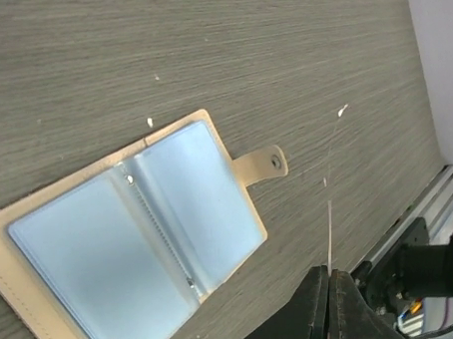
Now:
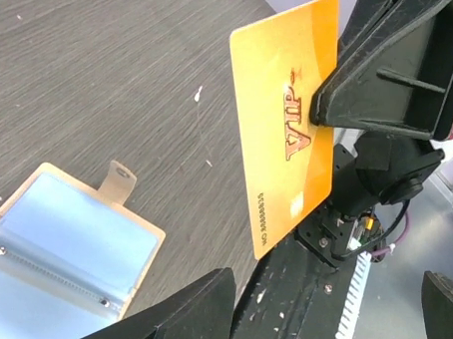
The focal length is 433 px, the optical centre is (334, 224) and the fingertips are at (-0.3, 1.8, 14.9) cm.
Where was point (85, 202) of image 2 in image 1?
[220, 168]
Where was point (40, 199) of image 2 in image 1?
[185, 146]
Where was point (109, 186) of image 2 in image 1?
[245, 163]
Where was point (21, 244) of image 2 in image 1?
[150, 184]
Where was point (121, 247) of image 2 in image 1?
[227, 232]
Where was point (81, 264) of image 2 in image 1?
[189, 232]
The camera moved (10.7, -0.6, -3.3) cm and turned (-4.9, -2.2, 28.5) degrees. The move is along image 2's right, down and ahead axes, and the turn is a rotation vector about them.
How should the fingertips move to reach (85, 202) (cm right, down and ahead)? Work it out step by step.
In image 1: (220, 168)
Lens distortion: small
Without the rotation = (220, 168) rotated by (4.9, 2.2, -28.5) degrees = (214, 190)
Shift in x = 214 - 85 = 129 px
Pixels from centre = 214 - 334 = -120 px
Depth = (focal length * move right - pixels from centre * move ahead) / shift = (433 * 10.7 - (-120) * (-3.3)) / 129 = (4633.1 - 396) / 129 = 4237.1 / 129 = 32.8 cm
Right of the camera: about -19.1 cm
Down from the camera: about -1.7 cm
From the fingertips = (right, down, depth) - fingertips = (-19.1, -1.7, 32.8) - (-0.3, 1.8, 14.9) = (-18.8, -3.5, 17.9) cm
Between the fingers? no
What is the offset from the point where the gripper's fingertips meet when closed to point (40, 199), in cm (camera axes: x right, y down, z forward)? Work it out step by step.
In image 1: (185, 146)
Lens distortion: small
Without the rotation = (185, 146) rotated by (4.9, 2.2, -28.5) degrees = (173, 187)
Shift in x = 173 - 40 = 133 px
Pixels from centre = 173 - 334 = -161 px
Depth = (focal length * move right - pixels from centre * move ahead) / shift = (433 * 10.7 - (-161) * (-3.3)) / 133 = (4633.1 - 531.3) / 133 = 4101.8 / 133 = 30.8 cm
Right of the camera: about -21.2 cm
Down from the camera: about -1.8 cm
From the fingertips = (right, down, depth) - fingertips = (-21.2, -1.8, 30.8) - (-0.3, 1.8, 14.9) = (-20.9, -3.6, 15.9) cm
Between the fingers? no
